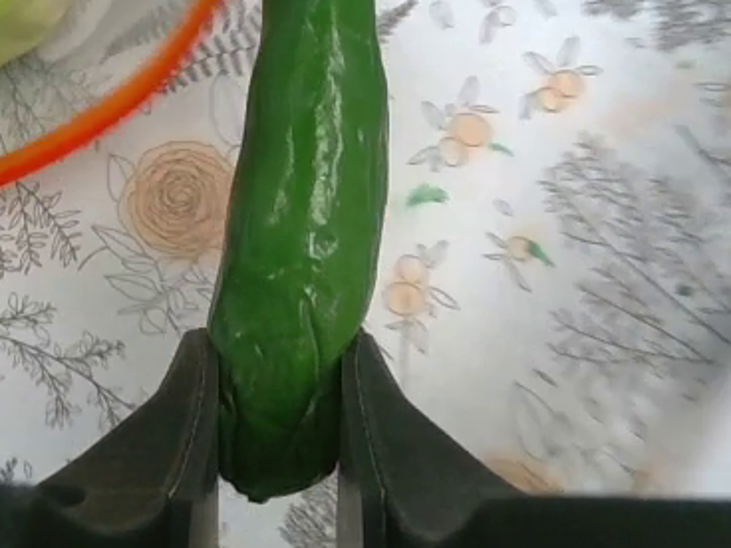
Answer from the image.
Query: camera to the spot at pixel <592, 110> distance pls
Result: around 26.8 cm
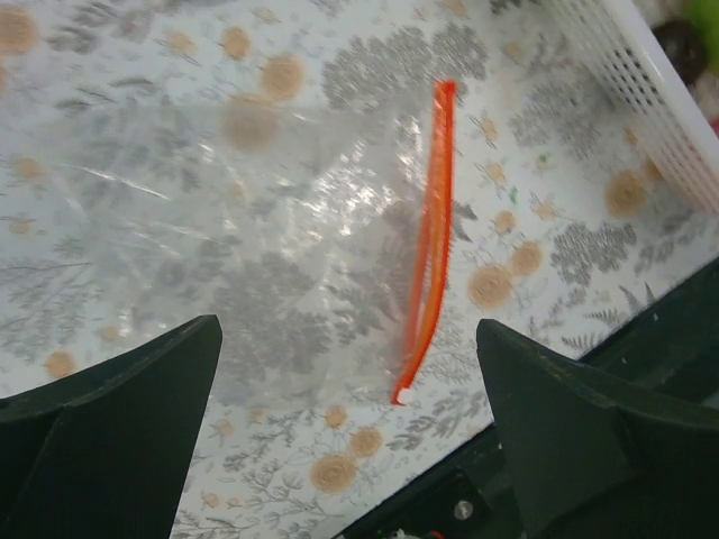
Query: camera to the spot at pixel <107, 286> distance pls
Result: around 32.8 cm
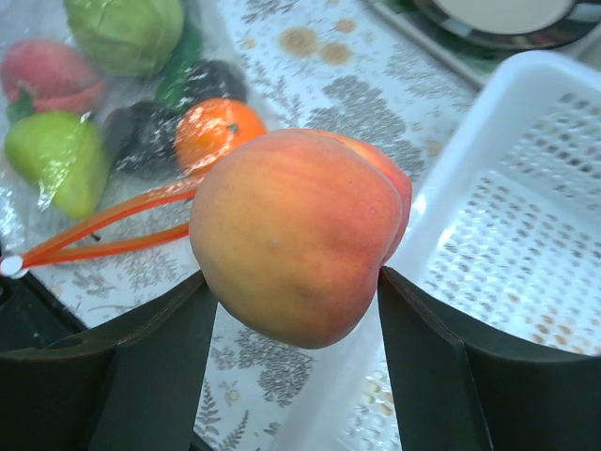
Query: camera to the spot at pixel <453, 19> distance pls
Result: around 36.6 cm
